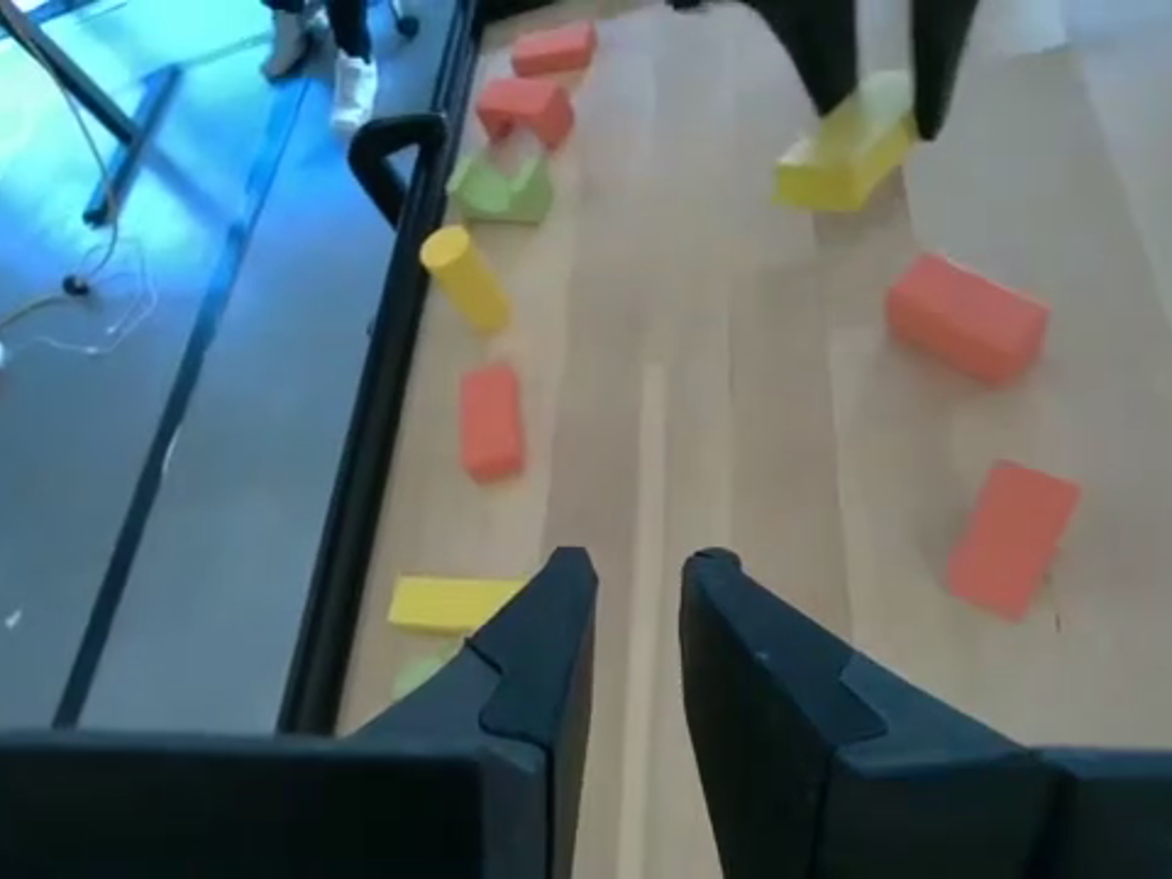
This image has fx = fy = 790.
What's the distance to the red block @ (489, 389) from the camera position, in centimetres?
The red block @ (489, 389) sits about 43.8 centimetres away.
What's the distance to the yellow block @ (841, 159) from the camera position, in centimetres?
The yellow block @ (841, 159) sits about 23.4 centimetres away.
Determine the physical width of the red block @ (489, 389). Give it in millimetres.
roughly 34 millimetres
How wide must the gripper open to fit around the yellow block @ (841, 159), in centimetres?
Close to 2.5 centimetres.
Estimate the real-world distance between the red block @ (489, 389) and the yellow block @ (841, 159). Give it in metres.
The distance is about 0.244 metres.
